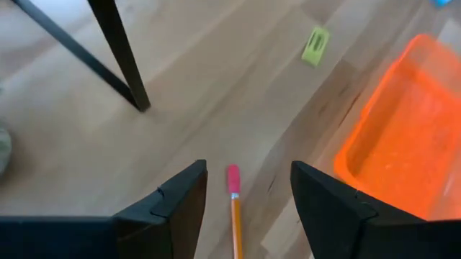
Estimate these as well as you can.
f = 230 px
Straight-line range from the fingertips to the pink eraser at (233, 178): 10.6 centimetres.
